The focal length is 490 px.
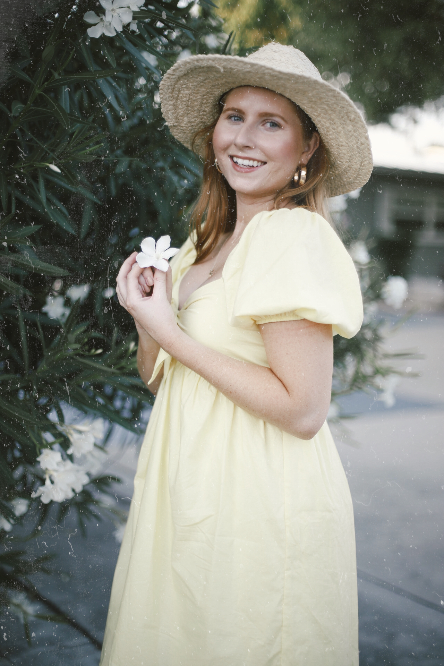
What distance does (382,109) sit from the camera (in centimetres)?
122

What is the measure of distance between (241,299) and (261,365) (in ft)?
0.39

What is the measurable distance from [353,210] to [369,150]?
0.66 meters

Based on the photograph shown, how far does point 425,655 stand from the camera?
1.29m

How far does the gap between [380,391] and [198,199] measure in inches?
31.3

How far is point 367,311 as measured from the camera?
1372 millimetres

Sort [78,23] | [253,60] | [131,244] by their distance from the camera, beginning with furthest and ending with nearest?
[131,244], [78,23], [253,60]

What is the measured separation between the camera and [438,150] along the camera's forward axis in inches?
47.5

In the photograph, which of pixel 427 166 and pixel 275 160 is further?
pixel 427 166

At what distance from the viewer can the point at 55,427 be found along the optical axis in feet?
3.55

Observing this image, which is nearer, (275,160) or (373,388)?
(275,160)

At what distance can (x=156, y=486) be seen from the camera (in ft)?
2.50

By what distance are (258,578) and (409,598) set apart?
988 mm

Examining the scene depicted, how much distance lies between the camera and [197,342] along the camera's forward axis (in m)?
0.68

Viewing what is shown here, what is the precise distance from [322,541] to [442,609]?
0.96 m

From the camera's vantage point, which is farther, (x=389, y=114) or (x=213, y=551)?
(x=389, y=114)

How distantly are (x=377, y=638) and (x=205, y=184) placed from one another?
1306 millimetres

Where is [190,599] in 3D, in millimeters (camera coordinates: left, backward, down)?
(44, -693, 382)

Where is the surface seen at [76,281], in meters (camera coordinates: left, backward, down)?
(0.34, -1.14, -0.12)

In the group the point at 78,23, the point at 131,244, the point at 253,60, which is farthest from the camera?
the point at 131,244

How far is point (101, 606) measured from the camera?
1428mm

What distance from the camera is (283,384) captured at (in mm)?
646

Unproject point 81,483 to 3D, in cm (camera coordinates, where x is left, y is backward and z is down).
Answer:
(33, -113, 35)
